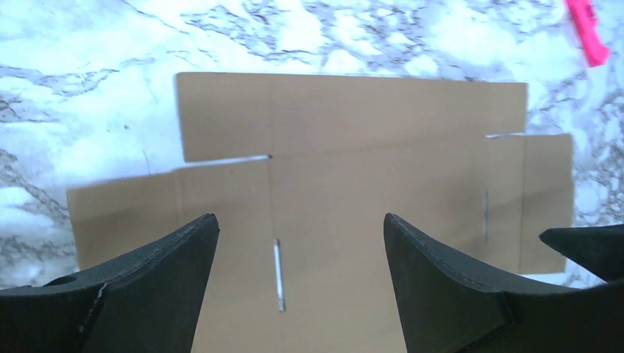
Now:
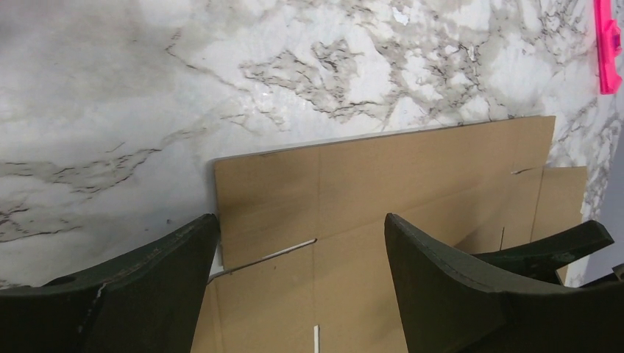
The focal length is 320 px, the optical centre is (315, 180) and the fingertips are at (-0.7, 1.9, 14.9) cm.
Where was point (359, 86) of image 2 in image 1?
[290, 37]
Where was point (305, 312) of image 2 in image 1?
[265, 224]
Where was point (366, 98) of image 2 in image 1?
[299, 48]
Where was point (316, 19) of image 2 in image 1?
out of view
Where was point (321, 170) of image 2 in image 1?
[272, 96]
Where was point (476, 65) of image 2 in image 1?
[416, 27]
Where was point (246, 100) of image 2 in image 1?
[187, 40]
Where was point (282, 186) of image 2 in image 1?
[236, 103]
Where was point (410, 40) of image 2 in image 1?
[339, 2]
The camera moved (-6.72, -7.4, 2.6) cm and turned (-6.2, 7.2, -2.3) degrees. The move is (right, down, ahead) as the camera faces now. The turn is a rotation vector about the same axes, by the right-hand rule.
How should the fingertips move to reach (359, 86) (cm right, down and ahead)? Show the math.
In image 1: (290, 37)
Lens distortion: small
Corrected for the turn = (290, 37) rotated by (6.2, -7.2, 2.3) degrees = (253, -12)
Disparity in x = 253 - 359 = -106 px
Pixels from centre = 253 - 315 = -62 px
Depth = (focal length * move right - pixels from centre * move ahead) / disparity = (320 * (-6.72) - (-62) * 2.6) / (-106) = (-2150.4 - (-161.2)) / (-106) = -1989.2 / (-106) = 18.8 cm
Right of the camera = (x - centre x) * depth / focal length = (359 - 315) * 18.8 / 320 = 2.6 cm
Down from the camera = (y - centre y) * depth / focal length = (86 - 180) * 18.8 / 320 = -5.5 cm
Offset = (right, down, depth) - fingertips = (2.6, -5.5, 18.8) - (-0.7, 1.9, 14.9) = (3.3, -7.4, 3.9) cm
Is that point where the fingertips would close? no
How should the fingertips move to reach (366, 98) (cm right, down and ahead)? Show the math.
In image 1: (299, 48)
Lens distortion: small
Corrected for the turn = (299, 48) rotated by (6.2, -7.2, 2.3) degrees = (263, 2)
Disparity in x = 263 - 366 = -103 px
Pixels from centre = 263 - 315 = -52 px
Depth = (focal length * move right - pixels from centre * move ahead) / disparity = (320 * (-6.72) - (-52) * 2.6) / (-103) = (-2150.4 - (-135.2)) / (-103) = -2015.2 / (-103) = 19.6 cm
Right of the camera = (x - centre x) * depth / focal length = (366 - 315) * 19.6 / 320 = 3.1 cm
Down from the camera = (y - centre y) * depth / focal length = (98 - 180) * 19.6 / 320 = -5.0 cm
Offset = (right, down, depth) - fingertips = (3.1, -5.0, 19.6) - (-0.7, 1.9, 14.9) = (3.8, -6.9, 4.7) cm
Is that point where the fingertips would close? no
